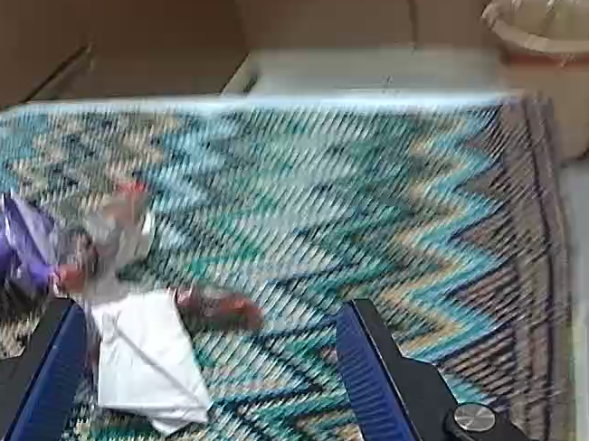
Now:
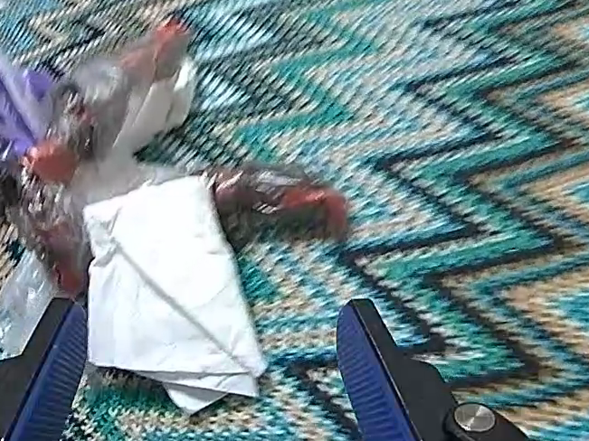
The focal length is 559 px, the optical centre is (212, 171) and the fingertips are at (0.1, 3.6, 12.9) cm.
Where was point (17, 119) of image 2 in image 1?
[32, 248]
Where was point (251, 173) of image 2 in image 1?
[198, 289]
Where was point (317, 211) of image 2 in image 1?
[240, 314]
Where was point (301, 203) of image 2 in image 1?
[231, 308]
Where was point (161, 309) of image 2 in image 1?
[147, 370]
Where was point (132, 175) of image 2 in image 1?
[119, 289]
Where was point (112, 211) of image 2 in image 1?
[115, 310]
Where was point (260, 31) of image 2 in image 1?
[198, 190]
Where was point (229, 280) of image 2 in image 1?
[189, 352]
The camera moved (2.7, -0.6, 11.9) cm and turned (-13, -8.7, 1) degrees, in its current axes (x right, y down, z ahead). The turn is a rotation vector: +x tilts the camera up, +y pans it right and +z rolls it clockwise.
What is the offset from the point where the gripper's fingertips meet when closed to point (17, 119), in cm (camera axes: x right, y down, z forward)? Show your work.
In image 1: (32, 248)
Lens distortion: small
Without the rotation = (32, 248) rotated by (13, 8.7, -1) degrees = (123, 122)
Shift in x = 123 - 17 = 106 px
Pixels from centre = 123 - 212 = -89 px
Depth = (focal length × move right - pixels from centre × move ahead) / shift = (559 × 2.7 - (-89) × 11.9) / 106 = (1509.3 - (-1059.1)) / 106 = 2568.4 / 106 = 24.2 cm
Right of the camera ≈ -8.9 cm
Down from the camera ≈ -2.3 cm
Offset = (right, down, depth) - fingertips = (-8.9, -2.3, 24.2) - (0.1, 3.6, 12.9) = (-9.0, -5.9, 11.3) cm
Between the fingers? no
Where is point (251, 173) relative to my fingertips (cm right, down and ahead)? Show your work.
In image 1: (198, 289)
Lens distortion: small
Without the rotation = (198, 289) rotated by (13, 8.7, -1) degrees = (284, 160)
Shift in x = 284 - 251 = 33 px
Pixels from centre = 284 - 212 = 72 px
Depth = (focal length × move right - pixels from centre × move ahead) / shift = (559 × 2.7 - 72 × 11.9) / 33 = (1509.3 - 856.8) / 33 = 652.5 / 33 = 19.8 cm
Right of the camera = (x - centre x) × depth / focal length = (251 - 212) × 19.8 / 559 = 1.4 cm
Down from the camera = (y - centre y) × depth / focal length = (173 - 171) × 19.8 / 559 = 0.1 cm
Offset = (right, down, depth) - fingertips = (1.4, 0.1, 19.8) - (0.1, 3.6, 12.9) = (1.3, -3.5, 6.9) cm
Between the fingers? no
